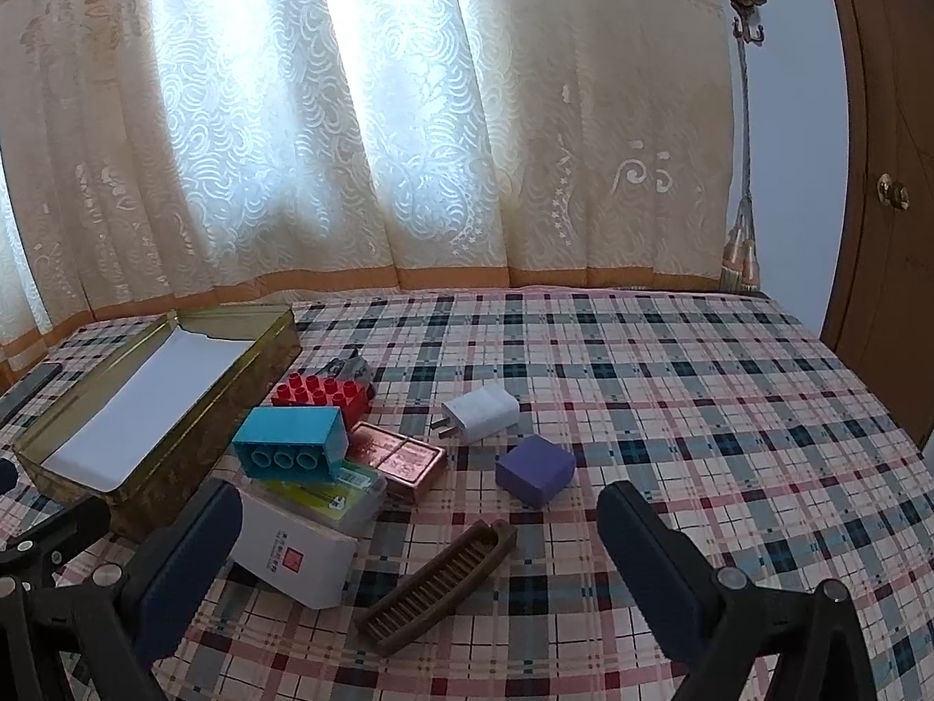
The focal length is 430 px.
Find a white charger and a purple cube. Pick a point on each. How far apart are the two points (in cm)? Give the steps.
White charger: pixel (481, 412), depth: about 30.6 cm
Purple cube: pixel (535, 469), depth: about 25.4 cm
Gap across the image: about 4.1 cm
Depth gap = 30.6 - 25.4 = 5.2 cm
Distance = sqrt(gap across the image^2 + depth gap^2) = sqrt(4.1^2 + 5.2^2) = 6.6 cm
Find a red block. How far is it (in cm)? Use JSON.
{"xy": [348, 396], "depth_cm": 29.6}
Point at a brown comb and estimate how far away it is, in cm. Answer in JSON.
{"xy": [426, 595], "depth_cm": 19.5}
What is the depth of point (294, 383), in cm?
30.9
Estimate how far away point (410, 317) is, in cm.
50.2
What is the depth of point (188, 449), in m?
0.28
